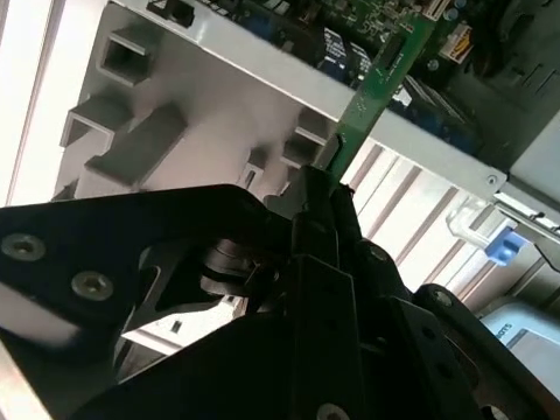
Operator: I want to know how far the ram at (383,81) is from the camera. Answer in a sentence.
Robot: I'd say 15.9 centimeters.
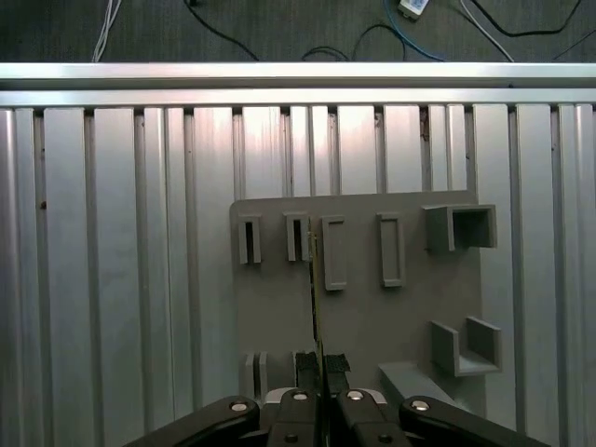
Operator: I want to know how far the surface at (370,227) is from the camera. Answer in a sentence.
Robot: I'd say 30.3 centimeters.
